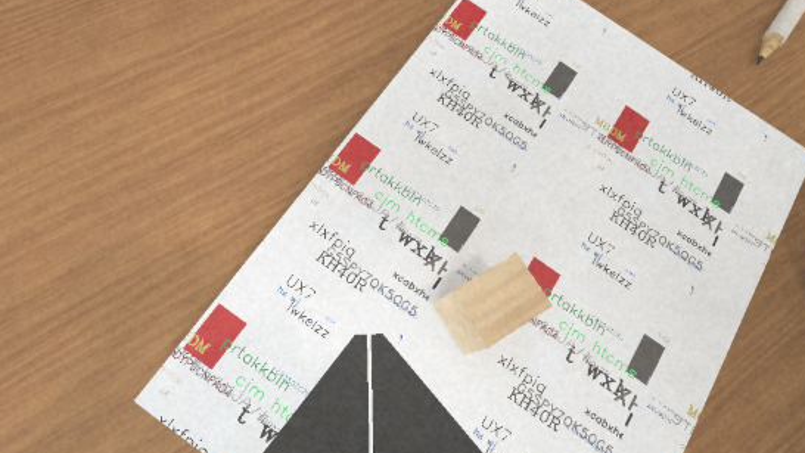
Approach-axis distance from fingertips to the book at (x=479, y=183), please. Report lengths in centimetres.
11.8 centimetres.

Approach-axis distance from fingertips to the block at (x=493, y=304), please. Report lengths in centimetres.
6.2 centimetres.

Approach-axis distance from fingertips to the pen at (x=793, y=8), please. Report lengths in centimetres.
22.8 centimetres.

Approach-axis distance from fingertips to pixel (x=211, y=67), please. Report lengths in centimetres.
16.6 centimetres.

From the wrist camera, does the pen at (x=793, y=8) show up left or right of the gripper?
Right.

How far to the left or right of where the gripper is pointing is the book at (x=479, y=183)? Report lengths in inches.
Right by 1.8 inches.

